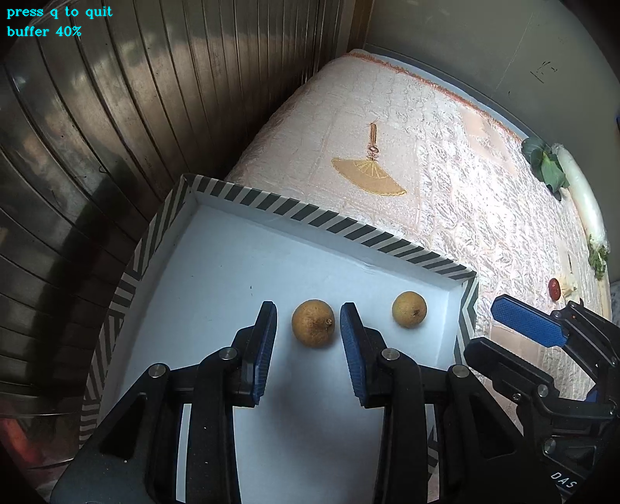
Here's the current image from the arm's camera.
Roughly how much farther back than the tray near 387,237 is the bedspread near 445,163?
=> ~8.7cm
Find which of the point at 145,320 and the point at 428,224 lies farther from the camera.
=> the point at 428,224
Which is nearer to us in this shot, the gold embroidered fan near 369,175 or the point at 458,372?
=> the point at 458,372
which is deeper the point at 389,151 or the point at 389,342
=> the point at 389,151
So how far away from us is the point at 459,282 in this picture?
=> ~15.5cm
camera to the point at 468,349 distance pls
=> ~9.4cm
